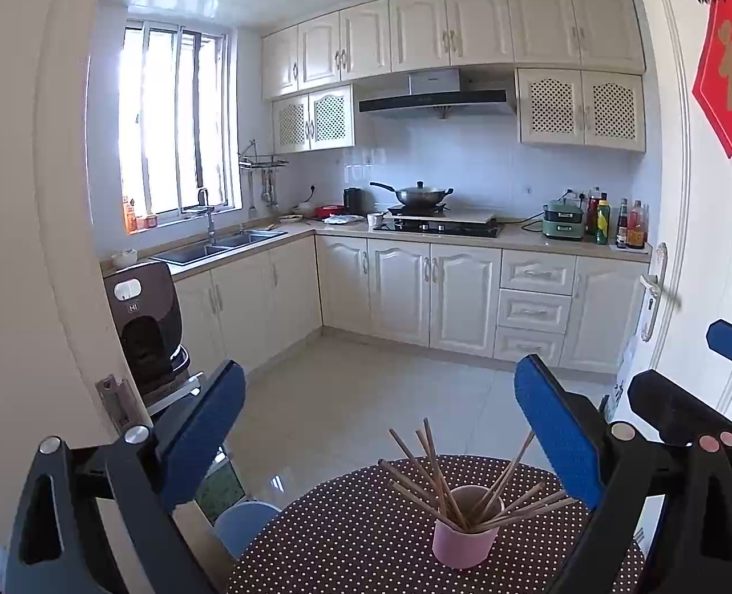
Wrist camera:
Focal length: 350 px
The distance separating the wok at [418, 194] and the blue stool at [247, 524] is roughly 190 cm.
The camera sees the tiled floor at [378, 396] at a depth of 181 cm.
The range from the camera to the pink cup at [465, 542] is 32 cm.
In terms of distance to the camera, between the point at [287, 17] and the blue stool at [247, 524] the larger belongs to the point at [287, 17].
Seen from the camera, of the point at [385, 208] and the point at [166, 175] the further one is the point at [385, 208].
